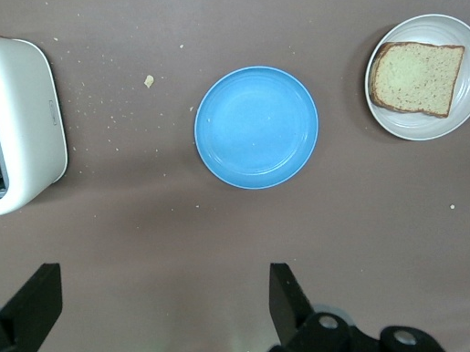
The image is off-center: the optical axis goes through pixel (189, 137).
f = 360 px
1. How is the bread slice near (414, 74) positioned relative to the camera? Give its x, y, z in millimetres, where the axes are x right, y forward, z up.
355, 552, 99
